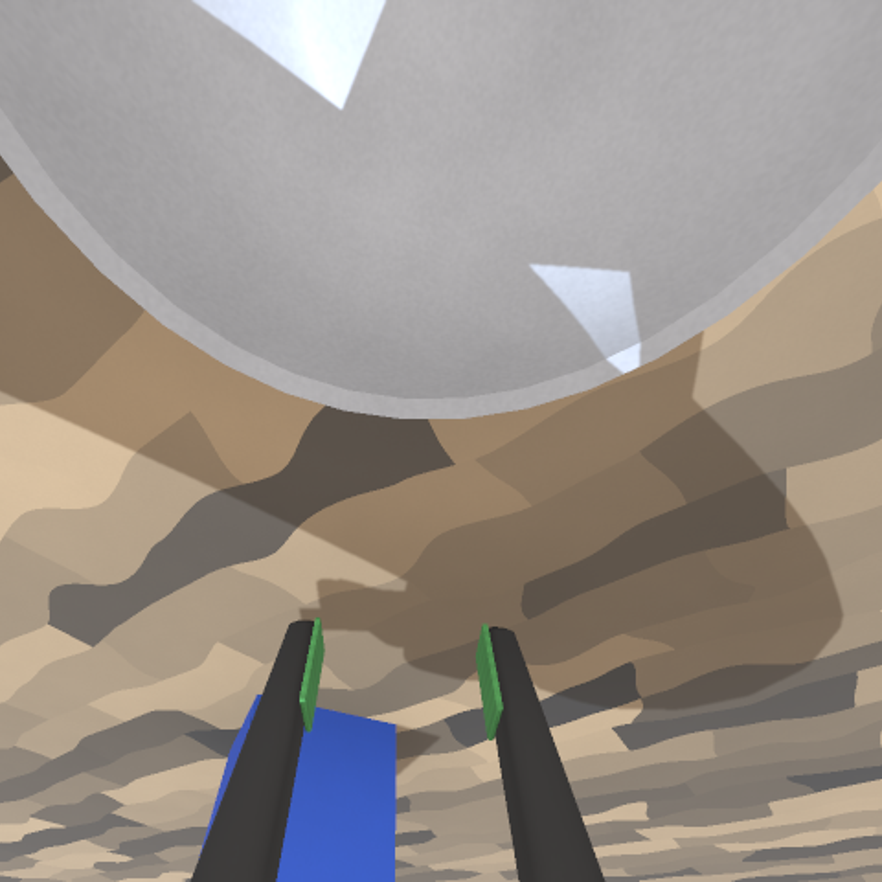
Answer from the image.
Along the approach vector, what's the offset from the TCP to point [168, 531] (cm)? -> Approximately 1.2 cm.
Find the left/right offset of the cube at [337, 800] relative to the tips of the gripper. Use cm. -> 2.0 cm to the left.
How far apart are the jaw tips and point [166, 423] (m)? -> Approximately 0.078 m.
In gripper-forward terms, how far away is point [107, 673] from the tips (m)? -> Approximately 0.014 m.
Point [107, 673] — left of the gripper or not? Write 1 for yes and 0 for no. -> 1
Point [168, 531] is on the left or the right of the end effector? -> Left.
